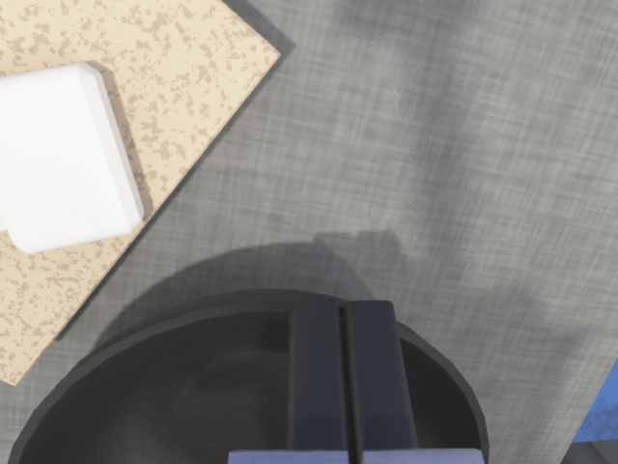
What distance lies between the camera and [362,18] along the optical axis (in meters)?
0.168

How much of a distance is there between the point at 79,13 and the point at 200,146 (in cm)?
4.2

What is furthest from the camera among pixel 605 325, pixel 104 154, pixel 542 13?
pixel 605 325

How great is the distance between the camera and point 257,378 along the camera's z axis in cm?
21.3

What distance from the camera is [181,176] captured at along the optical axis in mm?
149

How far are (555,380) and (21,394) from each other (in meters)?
0.225

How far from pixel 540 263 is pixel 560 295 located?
0.066 feet

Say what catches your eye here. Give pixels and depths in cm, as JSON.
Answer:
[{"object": "plug", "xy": [63, 161], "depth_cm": 12.9}, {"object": "box", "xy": [158, 117], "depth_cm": 14.1}, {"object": "bowl", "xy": [217, 389], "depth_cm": 21.2}]

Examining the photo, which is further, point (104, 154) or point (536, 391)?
point (536, 391)

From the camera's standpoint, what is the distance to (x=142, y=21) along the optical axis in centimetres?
13.2

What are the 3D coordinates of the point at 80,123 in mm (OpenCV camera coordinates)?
(-53, -25, 126)

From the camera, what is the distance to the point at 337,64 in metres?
0.172

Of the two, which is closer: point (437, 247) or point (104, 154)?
point (104, 154)

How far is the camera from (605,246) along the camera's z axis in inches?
8.63

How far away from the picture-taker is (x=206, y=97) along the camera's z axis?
0.141m

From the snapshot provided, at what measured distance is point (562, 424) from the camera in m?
0.259

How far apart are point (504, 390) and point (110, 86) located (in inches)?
8.08

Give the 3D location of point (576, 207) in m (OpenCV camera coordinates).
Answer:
(0.104, -0.010, 0.209)
